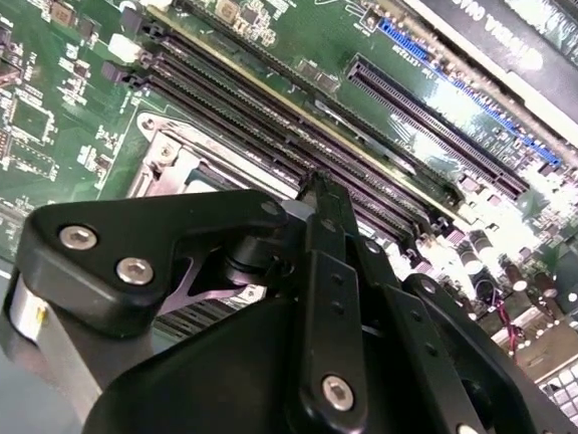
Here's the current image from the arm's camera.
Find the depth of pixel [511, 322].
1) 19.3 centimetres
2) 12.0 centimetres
1
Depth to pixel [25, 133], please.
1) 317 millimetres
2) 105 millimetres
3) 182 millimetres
3
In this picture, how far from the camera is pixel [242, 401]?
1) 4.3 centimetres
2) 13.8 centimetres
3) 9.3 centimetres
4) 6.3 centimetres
4
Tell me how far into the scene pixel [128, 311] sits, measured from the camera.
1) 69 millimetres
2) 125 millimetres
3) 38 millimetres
1
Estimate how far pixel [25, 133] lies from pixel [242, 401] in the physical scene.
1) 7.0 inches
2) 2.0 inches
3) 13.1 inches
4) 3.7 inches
1
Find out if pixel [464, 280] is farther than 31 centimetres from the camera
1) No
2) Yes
1
